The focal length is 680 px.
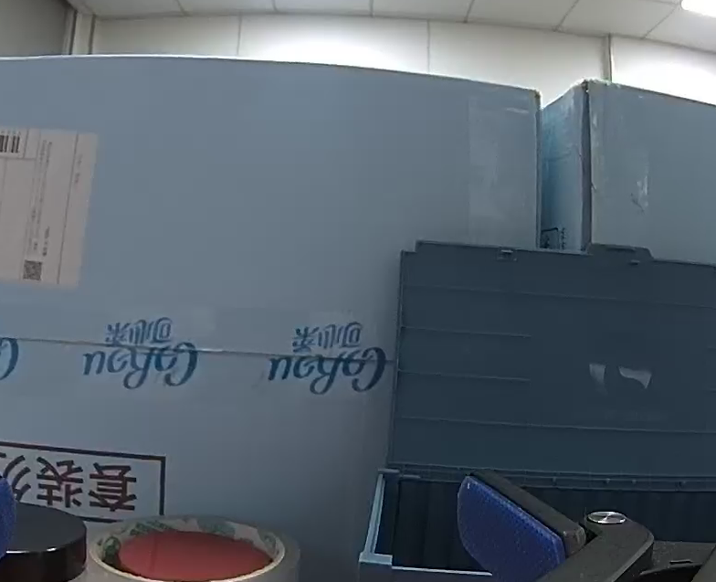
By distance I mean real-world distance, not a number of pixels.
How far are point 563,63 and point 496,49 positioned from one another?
44.3 centimetres

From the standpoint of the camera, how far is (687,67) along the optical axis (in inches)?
156.32

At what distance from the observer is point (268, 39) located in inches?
157.60

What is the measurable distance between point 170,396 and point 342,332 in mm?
85

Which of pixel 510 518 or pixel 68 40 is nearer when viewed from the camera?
pixel 510 518

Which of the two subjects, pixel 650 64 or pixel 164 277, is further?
pixel 650 64

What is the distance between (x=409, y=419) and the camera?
283mm

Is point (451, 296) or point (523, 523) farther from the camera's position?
point (451, 296)

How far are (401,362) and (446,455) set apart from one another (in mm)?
44

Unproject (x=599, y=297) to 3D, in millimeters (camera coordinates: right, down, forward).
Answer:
(109, 2, 294)

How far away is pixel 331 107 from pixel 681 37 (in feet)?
14.334

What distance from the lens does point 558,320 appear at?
0.292 m

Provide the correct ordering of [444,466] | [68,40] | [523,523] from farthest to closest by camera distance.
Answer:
[68,40], [444,466], [523,523]

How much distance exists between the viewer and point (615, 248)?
30.1 cm

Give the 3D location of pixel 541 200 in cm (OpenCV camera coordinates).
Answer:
(9.1, -4.4, 32.6)

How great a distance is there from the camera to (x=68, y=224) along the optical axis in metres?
0.295

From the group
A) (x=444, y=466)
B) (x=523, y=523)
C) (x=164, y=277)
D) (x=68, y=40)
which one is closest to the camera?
(x=523, y=523)

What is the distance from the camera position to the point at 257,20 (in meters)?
4.011

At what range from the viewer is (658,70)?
3971 mm

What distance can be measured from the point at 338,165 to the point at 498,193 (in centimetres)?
7.8

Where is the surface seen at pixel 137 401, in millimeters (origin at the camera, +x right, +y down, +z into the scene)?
(-101, 51, 301)

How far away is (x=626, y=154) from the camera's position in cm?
30.6

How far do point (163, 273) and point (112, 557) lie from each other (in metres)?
0.129
